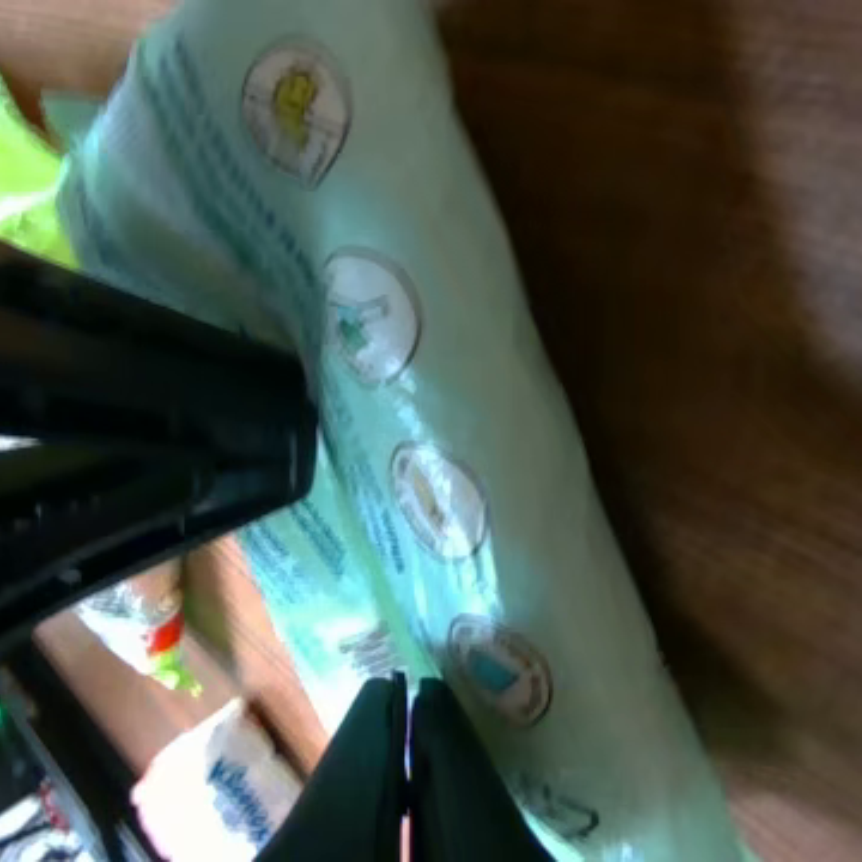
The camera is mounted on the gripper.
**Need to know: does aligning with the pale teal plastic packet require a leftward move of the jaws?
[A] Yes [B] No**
[A] Yes

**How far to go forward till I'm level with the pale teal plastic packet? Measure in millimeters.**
6 millimetres.

